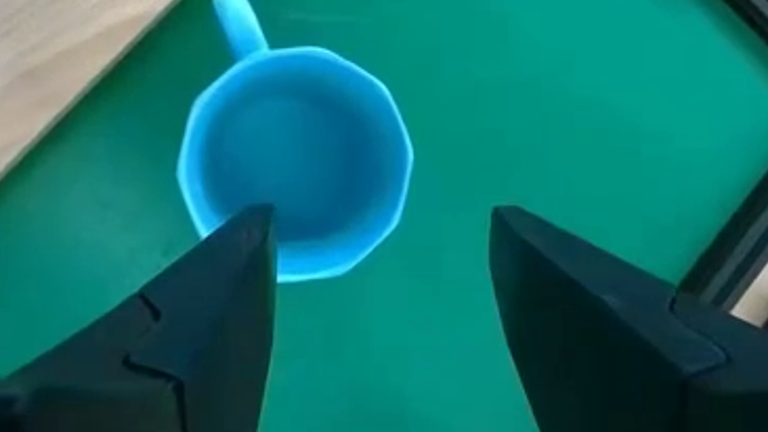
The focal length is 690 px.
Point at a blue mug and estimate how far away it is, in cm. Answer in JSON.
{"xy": [296, 162], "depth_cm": 34.8}
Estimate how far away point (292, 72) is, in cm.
28.4
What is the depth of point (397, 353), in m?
0.360
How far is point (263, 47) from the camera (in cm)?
27.4
